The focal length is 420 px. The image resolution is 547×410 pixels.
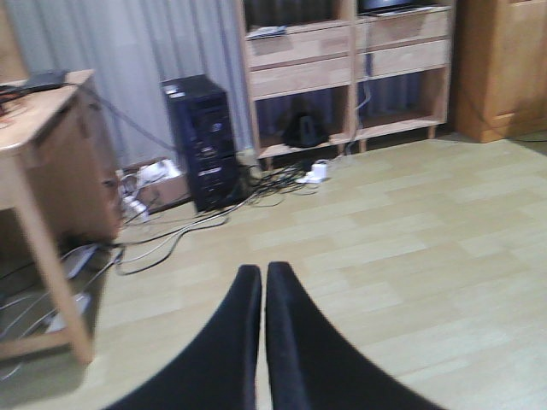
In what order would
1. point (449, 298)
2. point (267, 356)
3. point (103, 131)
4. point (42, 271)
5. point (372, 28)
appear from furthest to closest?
point (372, 28)
point (103, 131)
point (449, 298)
point (42, 271)
point (267, 356)

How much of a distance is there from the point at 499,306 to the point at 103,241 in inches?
63.97

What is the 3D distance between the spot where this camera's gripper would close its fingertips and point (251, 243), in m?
1.729

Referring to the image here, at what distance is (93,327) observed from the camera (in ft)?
4.871

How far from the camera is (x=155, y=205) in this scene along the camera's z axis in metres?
2.192

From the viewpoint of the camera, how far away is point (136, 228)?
208.7 cm

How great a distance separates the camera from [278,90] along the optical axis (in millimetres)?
2302

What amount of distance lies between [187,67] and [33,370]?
1781 mm

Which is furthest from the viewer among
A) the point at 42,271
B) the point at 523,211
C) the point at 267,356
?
the point at 523,211

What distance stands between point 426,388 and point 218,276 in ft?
2.713

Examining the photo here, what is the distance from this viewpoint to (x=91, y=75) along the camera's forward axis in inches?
79.34

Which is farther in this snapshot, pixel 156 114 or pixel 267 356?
pixel 156 114

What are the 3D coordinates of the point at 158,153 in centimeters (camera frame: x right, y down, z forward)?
(-66.2, -21.2, 269.5)

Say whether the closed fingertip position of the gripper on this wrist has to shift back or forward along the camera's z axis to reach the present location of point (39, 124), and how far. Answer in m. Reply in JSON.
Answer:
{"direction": "forward", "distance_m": 1.112}

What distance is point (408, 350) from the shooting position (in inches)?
48.48

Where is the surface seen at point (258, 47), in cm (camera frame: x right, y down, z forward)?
(-2.2, -71.9, 218.9)

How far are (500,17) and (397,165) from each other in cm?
91.0

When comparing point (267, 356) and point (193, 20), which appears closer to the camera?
point (267, 356)

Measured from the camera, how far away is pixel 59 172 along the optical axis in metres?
1.841

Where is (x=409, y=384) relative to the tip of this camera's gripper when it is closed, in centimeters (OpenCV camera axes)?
(39.0, 49.7, 101.3)

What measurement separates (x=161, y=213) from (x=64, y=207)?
46.4cm

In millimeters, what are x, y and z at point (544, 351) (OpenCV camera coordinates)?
(776, 455, 1172)

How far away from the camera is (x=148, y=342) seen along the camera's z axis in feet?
4.566

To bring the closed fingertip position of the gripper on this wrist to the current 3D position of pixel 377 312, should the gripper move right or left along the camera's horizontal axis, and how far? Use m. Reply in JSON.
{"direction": "right", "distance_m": 0.373}

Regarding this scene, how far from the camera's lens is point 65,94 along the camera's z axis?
158.5 cm

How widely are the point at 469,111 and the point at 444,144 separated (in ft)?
0.809
